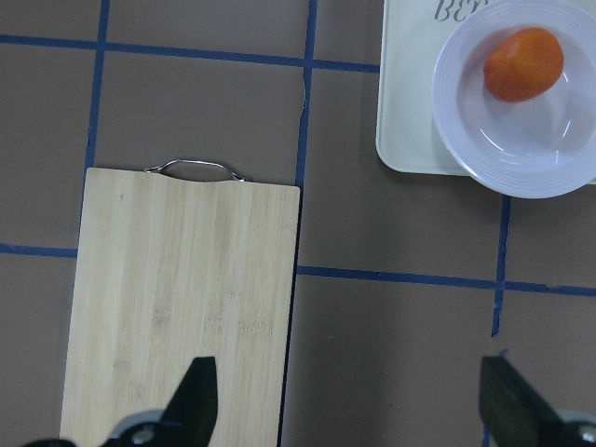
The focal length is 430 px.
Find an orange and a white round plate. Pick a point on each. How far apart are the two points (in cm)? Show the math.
Orange: at (524, 65), depth ≈ 43.3 cm
White round plate: at (531, 149), depth ≈ 50.3 cm
Difference across the image ≈ 8.4 cm
Depth difference = 50.3 - 43.3 = 7.0 cm
Total distance = √(difference across the image² + depth difference²) = √(8.4² + 7.0²) = 10.9 cm
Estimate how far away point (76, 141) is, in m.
0.496
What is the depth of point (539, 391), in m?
0.494
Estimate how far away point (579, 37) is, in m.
0.486
